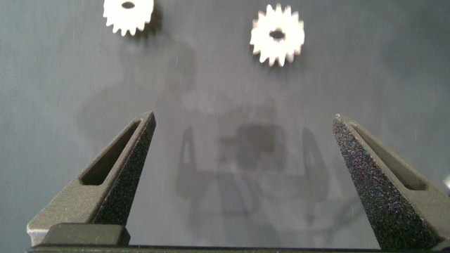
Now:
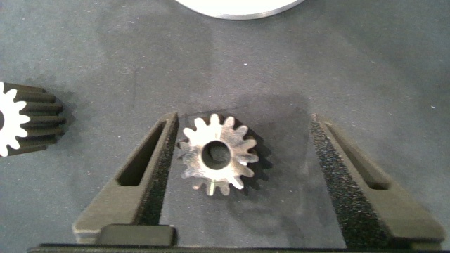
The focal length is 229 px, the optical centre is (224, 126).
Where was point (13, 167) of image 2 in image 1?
[122, 53]
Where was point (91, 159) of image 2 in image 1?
[179, 50]
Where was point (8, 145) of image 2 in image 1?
[137, 23]
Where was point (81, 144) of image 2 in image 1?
[173, 39]
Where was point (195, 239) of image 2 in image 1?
[249, 111]
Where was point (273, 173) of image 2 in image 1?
[306, 67]
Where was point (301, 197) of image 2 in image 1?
[325, 84]
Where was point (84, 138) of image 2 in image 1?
[176, 35]
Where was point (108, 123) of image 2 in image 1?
[195, 26]
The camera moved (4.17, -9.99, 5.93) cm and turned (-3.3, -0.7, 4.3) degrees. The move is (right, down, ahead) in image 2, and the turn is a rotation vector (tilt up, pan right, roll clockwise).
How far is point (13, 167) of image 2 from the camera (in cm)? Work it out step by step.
Same point in image 1: (122, 53)
Lens distortion: small
Corrected for the turn = (122, 53) rotated by (3.3, 0.7, -4.3) degrees = (118, 47)
Parallax in y = 47 - 167 = -120 px
Pixels from centre = 47 - 126 = -79 px
Depth = (focal length · move down - pixels from centre · move ahead) / parallax = (229 · (-9.99) - (-79) · 5.93) / (-120) = (-2287.71 - (-468.47)) / (-120) = -1819.24 / (-120) = 15.2 cm
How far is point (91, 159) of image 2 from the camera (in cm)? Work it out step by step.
Same point in image 1: (179, 50)
Lens distortion: small
Corrected for the turn = (179, 50) rotated by (3.3, 0.7, -4.3) degrees = (175, 39)
Parallax in y = 39 - 159 = -120 px
Pixels from centre = 39 - 126 = -87 px
Depth = (focal length · move down - pixels from centre · move ahead) / parallax = (229 · (-9.99) - (-87) · 5.93) / (-120) = (-2287.71 - (-515.91)) / (-120) = -1771.8 / (-120) = 14.8 cm
